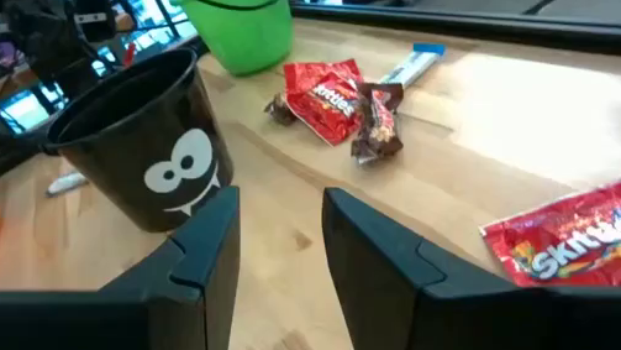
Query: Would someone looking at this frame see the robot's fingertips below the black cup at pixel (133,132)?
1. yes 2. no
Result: 1
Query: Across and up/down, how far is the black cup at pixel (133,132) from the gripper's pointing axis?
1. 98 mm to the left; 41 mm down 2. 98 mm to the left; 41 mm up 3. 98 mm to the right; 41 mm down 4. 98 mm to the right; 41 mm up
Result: 1
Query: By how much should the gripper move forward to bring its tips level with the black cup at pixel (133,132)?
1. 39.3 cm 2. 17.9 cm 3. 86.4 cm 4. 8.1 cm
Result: 2
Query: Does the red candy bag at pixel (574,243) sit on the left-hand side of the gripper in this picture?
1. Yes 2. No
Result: 2
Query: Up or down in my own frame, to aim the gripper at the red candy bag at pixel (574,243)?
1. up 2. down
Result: 2
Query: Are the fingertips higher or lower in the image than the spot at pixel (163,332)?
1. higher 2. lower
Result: 1
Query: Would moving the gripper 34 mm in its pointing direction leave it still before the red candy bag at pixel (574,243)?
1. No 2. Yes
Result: 2
